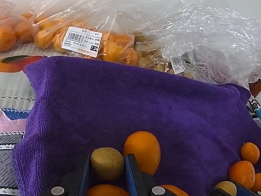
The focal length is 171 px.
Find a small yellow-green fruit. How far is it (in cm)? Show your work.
Pixel: (107, 162)
Opposite edges: (105, 147), (109, 180)
Span in pixels = √((109 - 105)² + (180 - 147)²) = 33 px
True span ≈ 2.3 cm
Depth = focal length × true span / span in pixels = 171 × 2.3 / 33 = 11.9 cm
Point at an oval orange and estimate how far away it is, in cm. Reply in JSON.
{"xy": [143, 151], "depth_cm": 12.8}
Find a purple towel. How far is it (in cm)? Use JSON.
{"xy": [137, 103], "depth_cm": 19.9}
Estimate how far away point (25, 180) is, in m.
0.093
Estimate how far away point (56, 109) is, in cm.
12.9
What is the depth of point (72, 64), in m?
0.166
